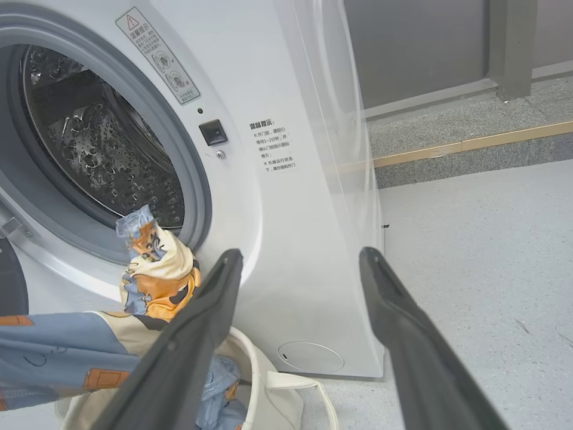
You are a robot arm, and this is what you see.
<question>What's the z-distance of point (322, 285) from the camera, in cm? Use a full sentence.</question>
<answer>From the viewpoint of this photo, point (322, 285) is 36 centimeters away.</answer>
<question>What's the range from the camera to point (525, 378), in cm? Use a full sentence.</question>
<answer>Point (525, 378) lies at roughly 43 centimeters from the camera.</answer>
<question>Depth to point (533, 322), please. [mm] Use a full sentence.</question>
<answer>From the lens, point (533, 322) is about 486 millimeters away.</answer>
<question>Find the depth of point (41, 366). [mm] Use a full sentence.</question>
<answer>Relative to the camera, point (41, 366) sits at a depth of 250 millimeters.</answer>
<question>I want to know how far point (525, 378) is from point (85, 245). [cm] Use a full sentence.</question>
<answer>The estimated distance from point (85, 245) to point (525, 378) is 72 centimeters.</answer>
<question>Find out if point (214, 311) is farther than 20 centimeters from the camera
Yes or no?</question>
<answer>No.</answer>
